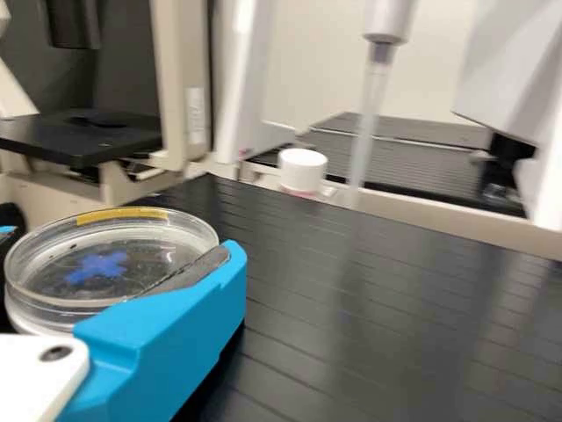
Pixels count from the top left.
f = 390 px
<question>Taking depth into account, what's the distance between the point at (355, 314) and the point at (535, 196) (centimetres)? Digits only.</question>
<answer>17.5</answer>
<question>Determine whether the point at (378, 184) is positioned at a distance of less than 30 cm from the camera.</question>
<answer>No</answer>
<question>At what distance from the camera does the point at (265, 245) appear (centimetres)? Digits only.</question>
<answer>25.7</answer>
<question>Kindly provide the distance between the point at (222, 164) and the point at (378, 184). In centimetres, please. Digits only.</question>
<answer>16.2</answer>
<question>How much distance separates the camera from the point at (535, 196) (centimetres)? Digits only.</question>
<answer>27.8</answer>
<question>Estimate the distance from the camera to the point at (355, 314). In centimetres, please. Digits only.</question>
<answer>19.4</answer>
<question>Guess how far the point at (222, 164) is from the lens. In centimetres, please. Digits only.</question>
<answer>41.8</answer>
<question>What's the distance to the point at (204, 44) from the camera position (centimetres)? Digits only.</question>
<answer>37.3</answer>
